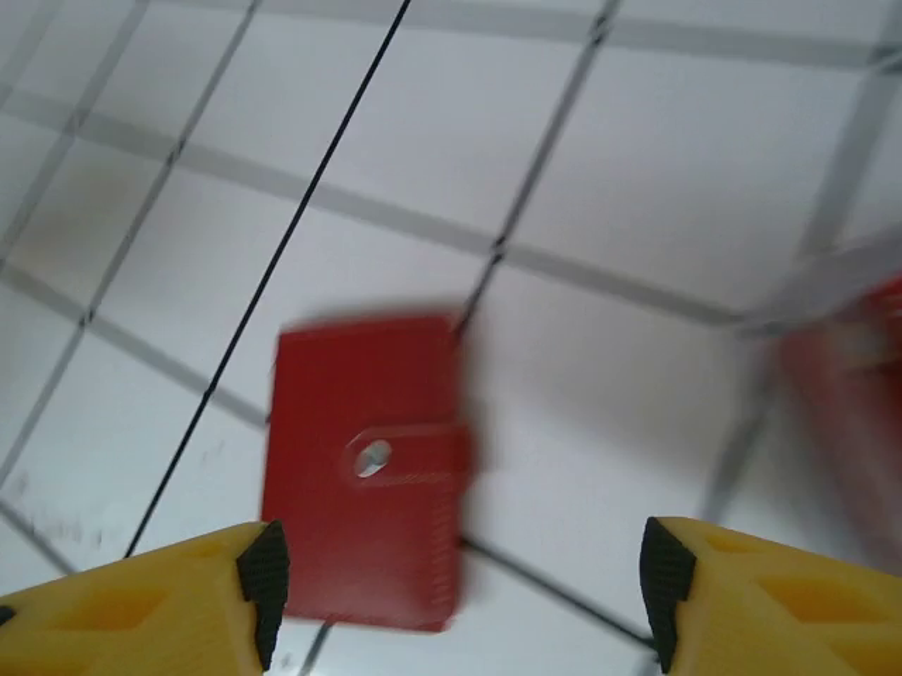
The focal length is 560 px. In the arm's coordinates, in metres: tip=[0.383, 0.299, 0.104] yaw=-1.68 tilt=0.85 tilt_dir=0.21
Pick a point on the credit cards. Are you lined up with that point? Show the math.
Credit cards: at (853, 366)
Going straight down, the gripper lands at: (563, 540)
Gap right in the image ≈ 0.079 m
Gap up in the image ≈ 0.039 m
Image right, in the arm's axes = (cos(yaw), sin(yaw)) = (cos(-1.68), sin(-1.68)) = (-0.109, -0.994)
Image up, in the arm's axes = (-sin(yaw), cos(yaw)) = (0.994, -0.109)
Move = gap right × image right + gap up × image up = 0.079 × (-0.109, -0.994) + 0.039 × (0.994, -0.109) = (0.030, -0.083) m
Goal = tip + move = (0.383, 0.299) + (0.030, -0.083) = (0.413, 0.216) m
Distance to move = √(0.030² + (-0.083)²) = 0.088 m
Lined up (within 0.02 m)? 0.088 ≥ 0.02, so no
